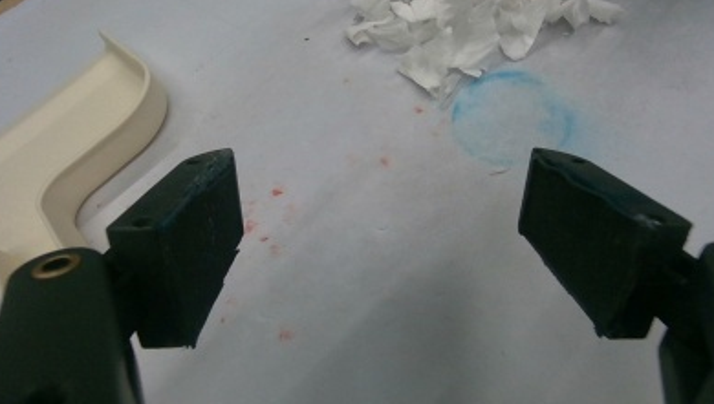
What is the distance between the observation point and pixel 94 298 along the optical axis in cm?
6.3

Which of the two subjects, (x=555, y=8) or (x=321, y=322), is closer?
(x=321, y=322)

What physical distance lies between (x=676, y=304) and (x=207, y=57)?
232 mm

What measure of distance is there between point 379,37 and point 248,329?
14.9 cm

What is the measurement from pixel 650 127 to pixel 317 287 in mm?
132

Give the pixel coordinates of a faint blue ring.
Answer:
(513, 116)

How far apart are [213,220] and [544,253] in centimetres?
7.9

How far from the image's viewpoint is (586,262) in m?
0.081

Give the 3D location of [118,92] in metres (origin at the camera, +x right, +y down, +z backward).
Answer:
(-0.134, -0.061, -0.222)

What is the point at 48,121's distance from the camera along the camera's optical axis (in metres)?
0.223

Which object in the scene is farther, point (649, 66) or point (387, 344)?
point (649, 66)

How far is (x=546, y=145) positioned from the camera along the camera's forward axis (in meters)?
0.146

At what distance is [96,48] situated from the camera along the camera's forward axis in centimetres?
25.8

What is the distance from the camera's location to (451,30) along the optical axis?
0.598 ft

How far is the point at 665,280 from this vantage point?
0.070 metres

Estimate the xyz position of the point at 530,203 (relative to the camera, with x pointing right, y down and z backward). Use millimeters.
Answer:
(43, 0, -99)

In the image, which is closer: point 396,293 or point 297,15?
point 396,293

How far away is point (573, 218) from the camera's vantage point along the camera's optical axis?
8.4 centimetres
